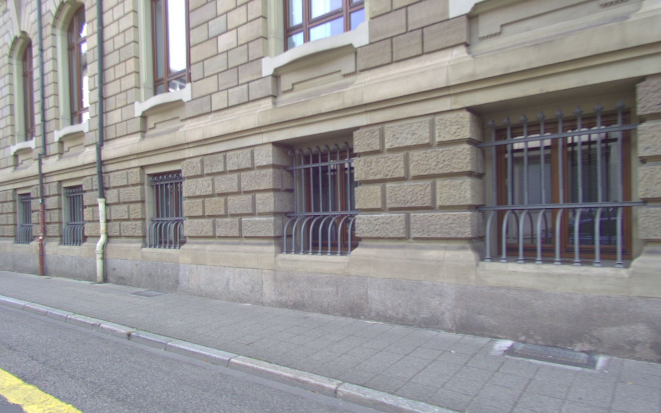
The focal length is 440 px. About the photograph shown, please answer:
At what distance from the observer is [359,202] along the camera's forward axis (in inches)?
246

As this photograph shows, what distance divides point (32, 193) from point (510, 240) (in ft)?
45.1

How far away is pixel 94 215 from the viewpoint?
10.8m

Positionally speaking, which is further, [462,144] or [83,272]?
[83,272]

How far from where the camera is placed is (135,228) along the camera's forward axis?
975cm

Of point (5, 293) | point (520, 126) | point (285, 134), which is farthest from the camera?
point (5, 293)

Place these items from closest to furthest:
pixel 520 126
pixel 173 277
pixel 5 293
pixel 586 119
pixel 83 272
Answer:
pixel 586 119, pixel 520 126, pixel 173 277, pixel 5 293, pixel 83 272

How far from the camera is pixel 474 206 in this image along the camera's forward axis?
5.47 meters

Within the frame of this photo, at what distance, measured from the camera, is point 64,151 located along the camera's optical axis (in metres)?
12.3

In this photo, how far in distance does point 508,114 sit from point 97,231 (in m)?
9.74

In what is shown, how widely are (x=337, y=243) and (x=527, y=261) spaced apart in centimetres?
311

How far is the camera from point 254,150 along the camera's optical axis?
7537 mm

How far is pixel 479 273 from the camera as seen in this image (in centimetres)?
516

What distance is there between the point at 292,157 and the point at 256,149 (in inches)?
25.0

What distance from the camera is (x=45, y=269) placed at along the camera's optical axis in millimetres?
12324

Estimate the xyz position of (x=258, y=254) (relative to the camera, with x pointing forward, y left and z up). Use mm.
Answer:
(7294, 1216, -780)

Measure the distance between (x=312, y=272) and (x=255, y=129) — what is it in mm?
2586

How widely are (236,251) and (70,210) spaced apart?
24.2 ft

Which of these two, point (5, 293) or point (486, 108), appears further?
point (5, 293)

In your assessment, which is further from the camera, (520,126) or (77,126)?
(77,126)

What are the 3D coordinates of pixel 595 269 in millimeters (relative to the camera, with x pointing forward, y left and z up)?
(4575, -2673, -624)

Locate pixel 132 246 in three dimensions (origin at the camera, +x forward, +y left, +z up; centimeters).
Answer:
(976, 454, -88)

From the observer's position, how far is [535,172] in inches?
224
